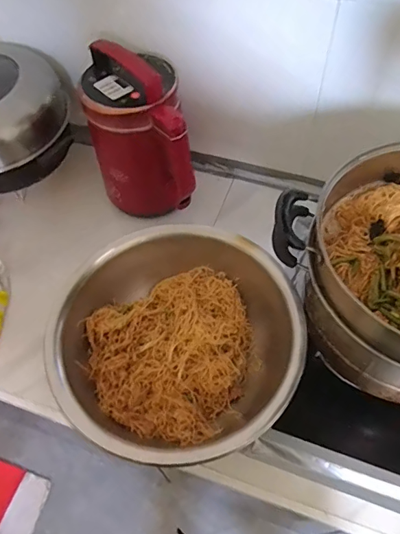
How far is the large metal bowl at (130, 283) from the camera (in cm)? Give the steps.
Endpoints: (44, 342), (308, 342)
Actual size: about 41.4 cm
Size in pixels = 308 - 44 = 264 px
Focal length: about 440 px
Depth = focal length * actual size / size in pixels = 440 * 41.4 / 264 = 69.0 cm
